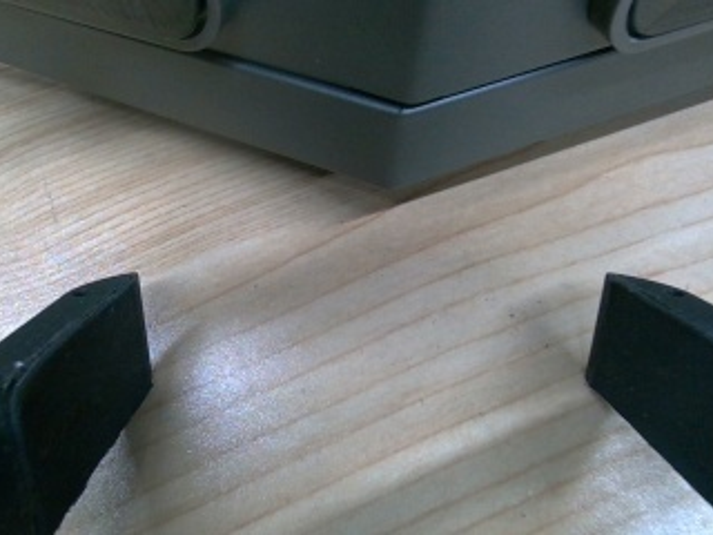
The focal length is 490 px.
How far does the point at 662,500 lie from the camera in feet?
0.40

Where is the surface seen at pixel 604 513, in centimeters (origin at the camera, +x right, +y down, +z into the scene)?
(5.6, 5.6, 11.4)

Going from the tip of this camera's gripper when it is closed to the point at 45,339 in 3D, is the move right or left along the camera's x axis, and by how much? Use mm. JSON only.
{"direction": "left", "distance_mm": 44}

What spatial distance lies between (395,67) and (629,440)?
0.11 metres

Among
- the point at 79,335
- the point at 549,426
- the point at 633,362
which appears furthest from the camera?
the point at 549,426

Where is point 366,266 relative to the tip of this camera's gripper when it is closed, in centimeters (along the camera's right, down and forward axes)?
(0.2, -0.8, 2.8)

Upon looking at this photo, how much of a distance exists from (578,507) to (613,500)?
1.0cm

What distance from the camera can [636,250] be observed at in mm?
149

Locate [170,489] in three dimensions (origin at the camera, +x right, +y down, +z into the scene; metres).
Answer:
(-0.042, 0.050, 0.106)

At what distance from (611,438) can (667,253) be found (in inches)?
2.30

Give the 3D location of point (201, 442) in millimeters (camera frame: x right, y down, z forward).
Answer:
(-37, 42, 112)

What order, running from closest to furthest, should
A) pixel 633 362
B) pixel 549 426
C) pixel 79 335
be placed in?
pixel 79 335, pixel 633 362, pixel 549 426

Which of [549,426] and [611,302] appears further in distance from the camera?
[549,426]

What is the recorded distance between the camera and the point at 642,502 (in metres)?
0.12

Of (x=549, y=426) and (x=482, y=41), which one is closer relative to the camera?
(x=482, y=41)

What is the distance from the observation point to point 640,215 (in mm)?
154

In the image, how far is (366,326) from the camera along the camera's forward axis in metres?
0.13

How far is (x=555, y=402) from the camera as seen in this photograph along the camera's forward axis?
13.0cm

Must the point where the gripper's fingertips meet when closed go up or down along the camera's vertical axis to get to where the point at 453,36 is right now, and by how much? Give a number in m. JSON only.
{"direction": "up", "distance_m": 0.048}

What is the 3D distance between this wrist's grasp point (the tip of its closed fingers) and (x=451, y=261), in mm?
43

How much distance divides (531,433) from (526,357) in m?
0.02

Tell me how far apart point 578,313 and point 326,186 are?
3.26 inches

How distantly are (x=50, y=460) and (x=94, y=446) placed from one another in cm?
1.1

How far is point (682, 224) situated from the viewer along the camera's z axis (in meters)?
0.15

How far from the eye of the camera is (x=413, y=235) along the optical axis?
0.15 meters

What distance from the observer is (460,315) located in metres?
0.14

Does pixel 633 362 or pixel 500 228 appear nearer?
pixel 633 362
